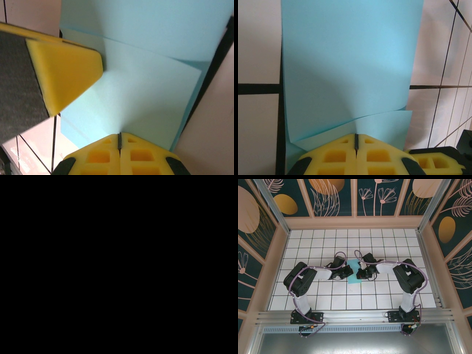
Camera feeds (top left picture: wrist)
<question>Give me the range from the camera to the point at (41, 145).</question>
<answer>180 millimetres</answer>
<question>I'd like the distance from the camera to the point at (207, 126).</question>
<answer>63 millimetres</answer>
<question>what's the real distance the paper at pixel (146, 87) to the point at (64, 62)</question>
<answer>42 millimetres</answer>
